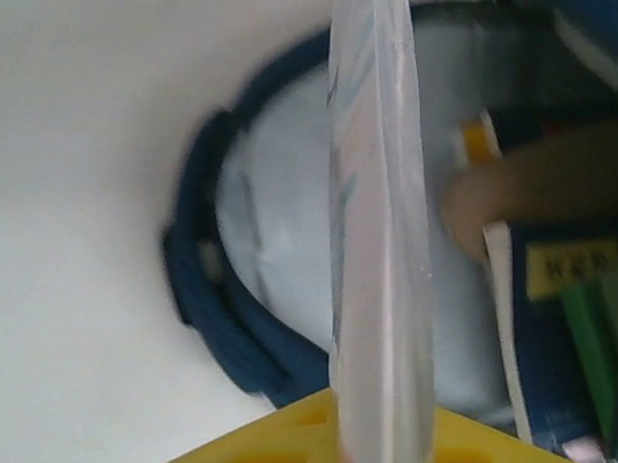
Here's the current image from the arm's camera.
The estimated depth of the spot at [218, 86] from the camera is 36.1 cm.
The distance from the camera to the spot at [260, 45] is 37.5 cm.
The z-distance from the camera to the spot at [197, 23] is 36.4 cm.
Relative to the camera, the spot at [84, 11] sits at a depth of 34.3 cm.
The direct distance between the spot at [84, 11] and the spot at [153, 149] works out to 9.8 cm.
